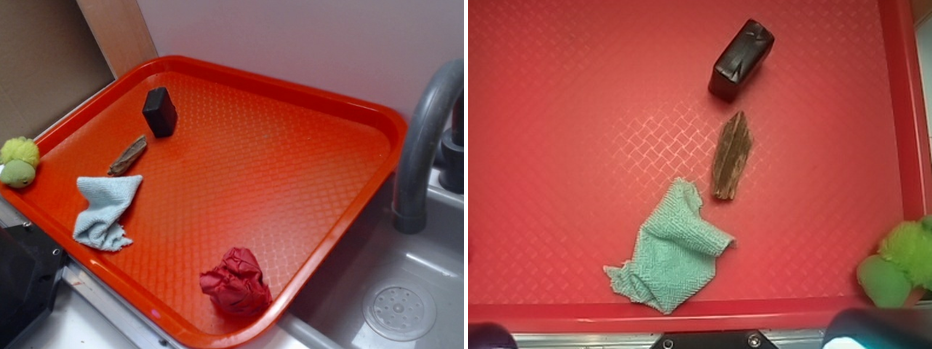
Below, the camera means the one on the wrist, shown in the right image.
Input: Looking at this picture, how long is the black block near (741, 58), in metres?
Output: 0.06 metres.
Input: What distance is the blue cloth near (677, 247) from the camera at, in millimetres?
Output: 270 millimetres.
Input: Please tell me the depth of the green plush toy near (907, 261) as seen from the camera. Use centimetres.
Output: 25 centimetres.
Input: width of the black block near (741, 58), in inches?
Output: 1 inch.
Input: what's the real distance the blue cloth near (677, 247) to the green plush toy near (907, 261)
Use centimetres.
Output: 15 centimetres.
